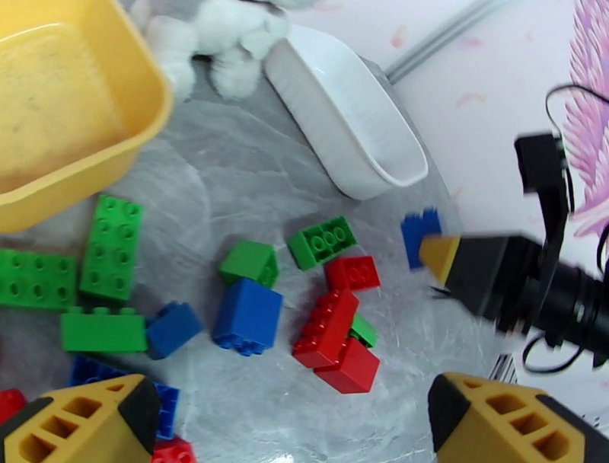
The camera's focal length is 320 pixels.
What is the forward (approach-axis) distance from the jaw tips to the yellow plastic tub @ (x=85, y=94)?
0.174 metres
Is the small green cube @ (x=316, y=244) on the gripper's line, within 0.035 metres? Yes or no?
no
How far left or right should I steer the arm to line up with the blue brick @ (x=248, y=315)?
0.032 metres left
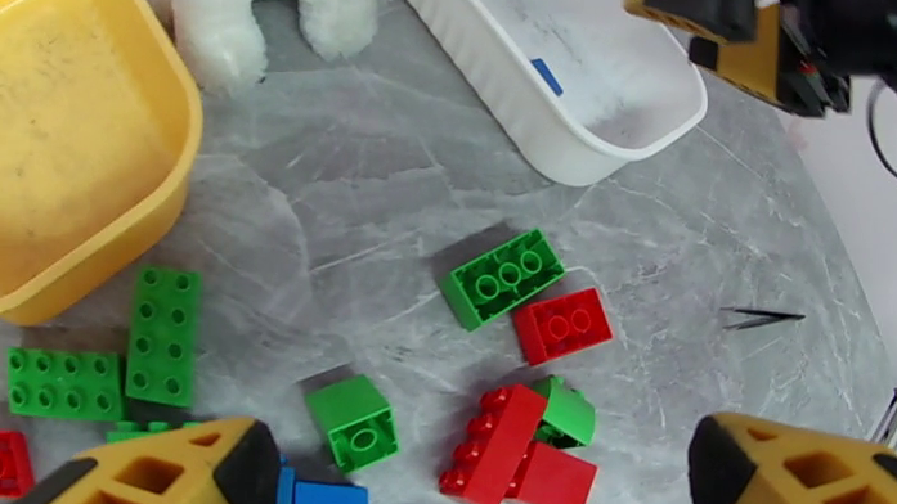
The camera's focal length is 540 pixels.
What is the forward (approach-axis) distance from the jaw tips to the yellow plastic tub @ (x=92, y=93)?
0.184 metres
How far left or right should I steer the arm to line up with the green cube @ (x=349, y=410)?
0.062 metres left
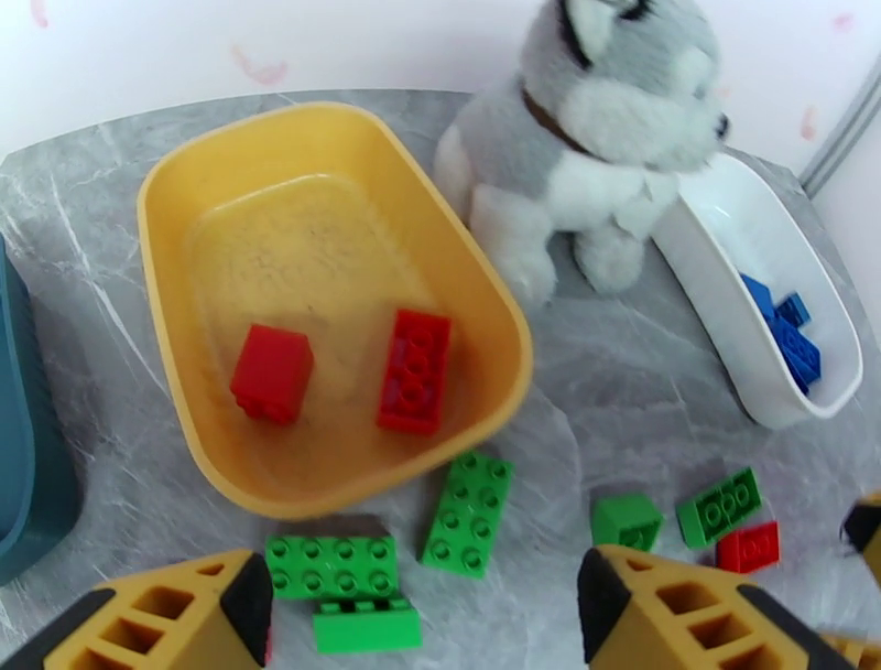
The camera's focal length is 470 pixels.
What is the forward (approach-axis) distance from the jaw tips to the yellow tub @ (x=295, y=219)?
0.251 metres
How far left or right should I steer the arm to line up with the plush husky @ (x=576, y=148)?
0.075 metres right
